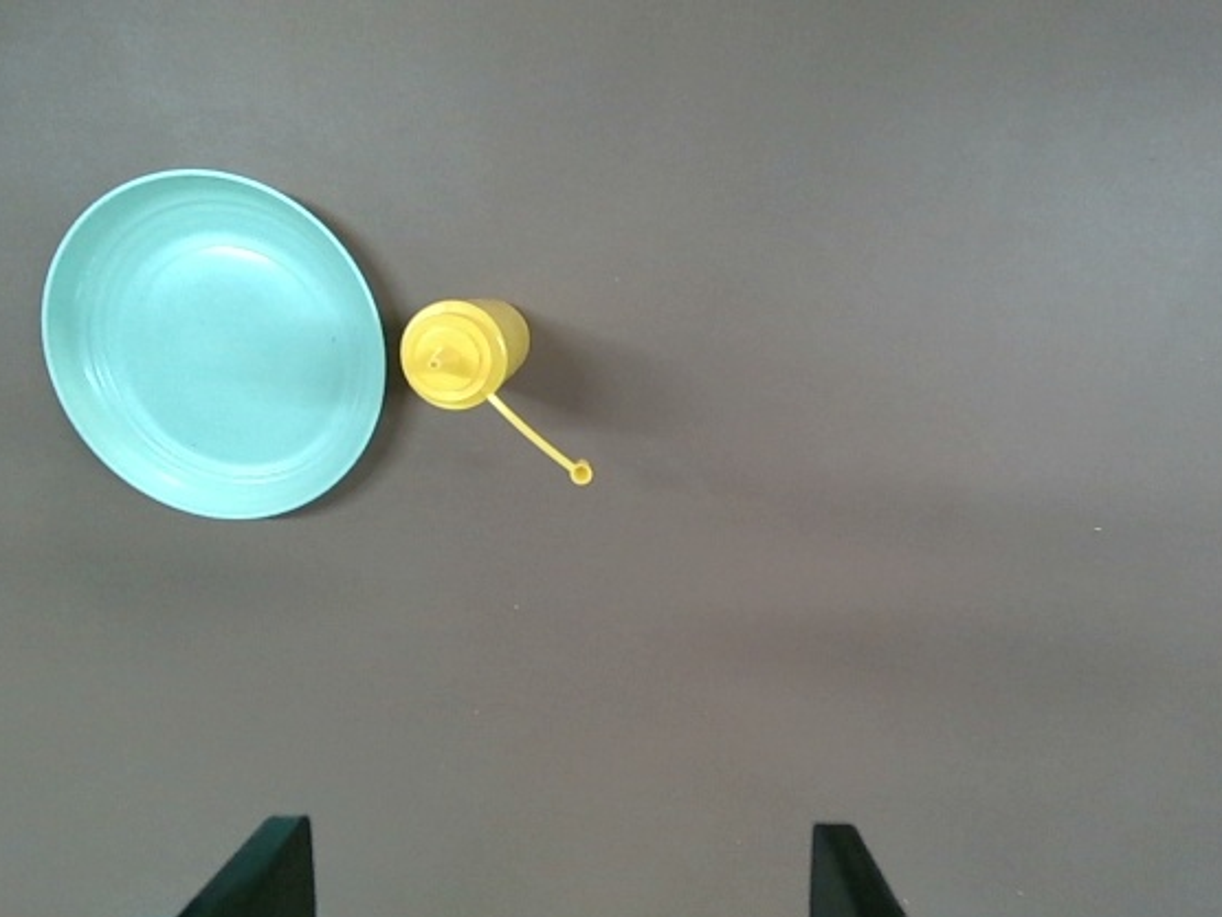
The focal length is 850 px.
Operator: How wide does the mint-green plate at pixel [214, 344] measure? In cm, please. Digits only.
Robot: 20.1
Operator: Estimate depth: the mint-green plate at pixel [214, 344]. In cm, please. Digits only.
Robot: 50.8
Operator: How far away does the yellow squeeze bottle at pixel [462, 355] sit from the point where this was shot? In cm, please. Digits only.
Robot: 37.0
